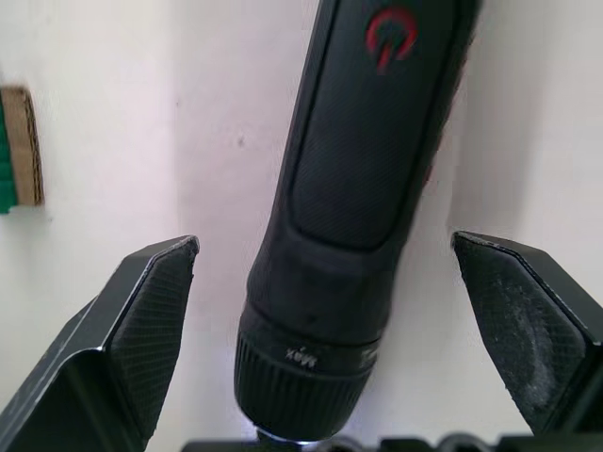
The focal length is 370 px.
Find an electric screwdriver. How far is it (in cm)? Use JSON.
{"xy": [386, 58], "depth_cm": 7.6}
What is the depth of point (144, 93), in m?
0.120
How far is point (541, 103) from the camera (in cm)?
9.7
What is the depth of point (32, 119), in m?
0.135
